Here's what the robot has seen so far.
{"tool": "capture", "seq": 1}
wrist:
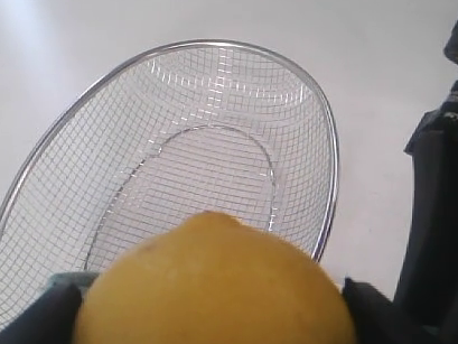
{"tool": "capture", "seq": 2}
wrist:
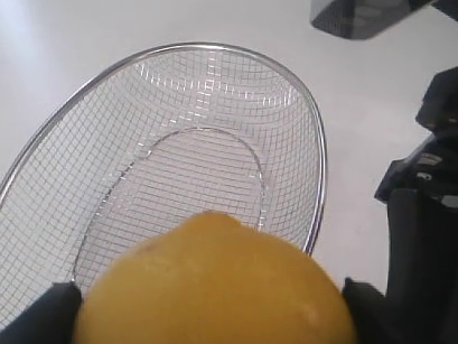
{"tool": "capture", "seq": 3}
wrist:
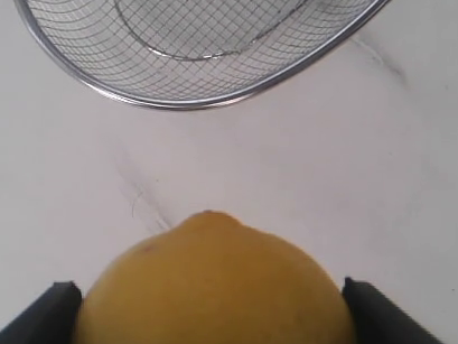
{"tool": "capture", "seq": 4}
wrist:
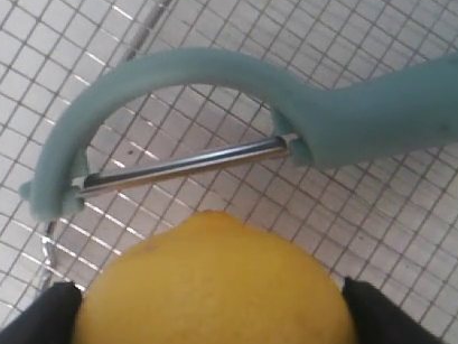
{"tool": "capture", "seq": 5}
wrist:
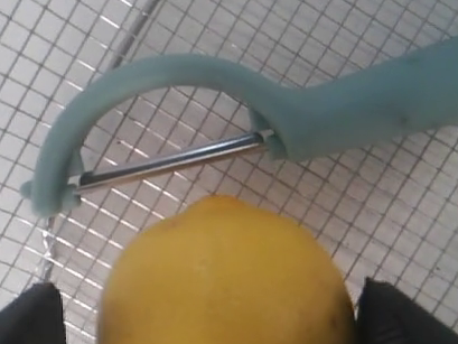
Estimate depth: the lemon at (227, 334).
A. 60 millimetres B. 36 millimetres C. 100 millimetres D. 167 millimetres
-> C
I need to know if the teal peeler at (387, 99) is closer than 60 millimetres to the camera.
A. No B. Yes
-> A
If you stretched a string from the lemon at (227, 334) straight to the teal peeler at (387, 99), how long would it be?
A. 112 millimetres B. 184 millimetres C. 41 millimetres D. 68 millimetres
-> D
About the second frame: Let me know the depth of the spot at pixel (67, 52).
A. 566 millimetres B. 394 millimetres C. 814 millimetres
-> A
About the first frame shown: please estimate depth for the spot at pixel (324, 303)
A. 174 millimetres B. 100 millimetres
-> B
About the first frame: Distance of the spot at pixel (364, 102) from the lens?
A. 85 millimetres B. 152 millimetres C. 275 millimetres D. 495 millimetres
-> D
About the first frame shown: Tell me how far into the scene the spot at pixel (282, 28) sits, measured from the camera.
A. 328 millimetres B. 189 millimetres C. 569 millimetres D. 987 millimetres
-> C
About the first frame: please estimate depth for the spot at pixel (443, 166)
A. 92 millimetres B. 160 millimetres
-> B
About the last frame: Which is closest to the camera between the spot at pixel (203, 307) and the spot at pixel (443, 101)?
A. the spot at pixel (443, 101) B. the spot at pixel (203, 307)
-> B
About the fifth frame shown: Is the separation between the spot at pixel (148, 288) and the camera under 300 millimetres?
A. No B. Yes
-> B
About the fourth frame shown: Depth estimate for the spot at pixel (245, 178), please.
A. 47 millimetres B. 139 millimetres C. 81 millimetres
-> B
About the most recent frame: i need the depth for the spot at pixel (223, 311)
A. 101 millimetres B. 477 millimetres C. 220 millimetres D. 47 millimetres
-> A
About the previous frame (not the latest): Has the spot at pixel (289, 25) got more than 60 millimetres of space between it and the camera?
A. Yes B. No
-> A
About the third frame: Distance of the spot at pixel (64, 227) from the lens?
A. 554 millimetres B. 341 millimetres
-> B
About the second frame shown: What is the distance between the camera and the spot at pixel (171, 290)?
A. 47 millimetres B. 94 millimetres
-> B
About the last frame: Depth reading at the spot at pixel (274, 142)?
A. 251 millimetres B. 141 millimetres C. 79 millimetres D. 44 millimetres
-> B
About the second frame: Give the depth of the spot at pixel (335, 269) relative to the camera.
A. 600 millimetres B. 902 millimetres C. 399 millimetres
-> C
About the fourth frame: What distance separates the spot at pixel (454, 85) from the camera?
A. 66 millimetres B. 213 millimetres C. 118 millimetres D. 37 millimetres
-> C
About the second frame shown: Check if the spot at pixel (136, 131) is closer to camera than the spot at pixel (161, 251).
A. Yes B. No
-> B
